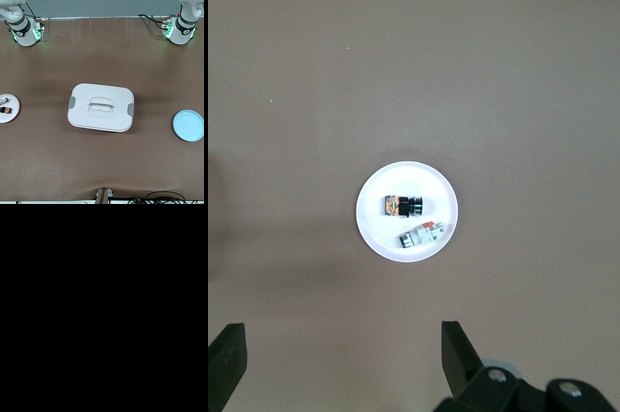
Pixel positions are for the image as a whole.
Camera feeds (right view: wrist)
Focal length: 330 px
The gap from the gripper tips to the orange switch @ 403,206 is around 44.5 centimetres.
